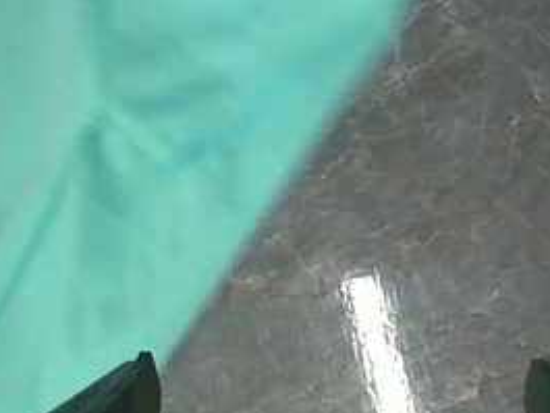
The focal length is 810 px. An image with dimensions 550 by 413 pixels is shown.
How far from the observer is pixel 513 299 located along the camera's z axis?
1.084 feet

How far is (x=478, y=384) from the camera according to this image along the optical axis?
1.108 ft

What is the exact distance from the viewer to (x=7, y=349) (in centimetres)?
43.7

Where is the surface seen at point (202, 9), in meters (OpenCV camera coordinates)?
(-0.031, -0.087, 0.370)

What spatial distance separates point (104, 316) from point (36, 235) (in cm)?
5.3

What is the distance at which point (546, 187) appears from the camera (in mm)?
323

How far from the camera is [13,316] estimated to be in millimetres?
432

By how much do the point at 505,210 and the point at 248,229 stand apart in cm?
12.0

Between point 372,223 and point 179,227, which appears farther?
point 179,227

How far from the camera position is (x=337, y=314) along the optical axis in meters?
0.365

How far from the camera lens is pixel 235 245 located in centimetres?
38.6

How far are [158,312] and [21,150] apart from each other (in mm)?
105

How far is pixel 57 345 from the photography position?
42.4 centimetres

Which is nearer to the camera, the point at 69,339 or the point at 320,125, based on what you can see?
the point at 320,125

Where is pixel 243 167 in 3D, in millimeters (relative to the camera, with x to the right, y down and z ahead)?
(-14, -18, 380)

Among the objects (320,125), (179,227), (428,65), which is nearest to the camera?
(428,65)

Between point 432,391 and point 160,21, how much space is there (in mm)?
204

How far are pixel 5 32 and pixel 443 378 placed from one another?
0.268 meters

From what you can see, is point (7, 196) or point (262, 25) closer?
point (262, 25)

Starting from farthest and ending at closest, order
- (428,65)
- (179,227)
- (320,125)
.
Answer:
1. (179,227)
2. (320,125)
3. (428,65)

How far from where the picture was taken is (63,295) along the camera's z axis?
419mm

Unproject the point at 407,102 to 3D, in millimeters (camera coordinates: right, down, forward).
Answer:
(57, -44, 348)

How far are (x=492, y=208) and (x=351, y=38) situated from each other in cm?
9.6
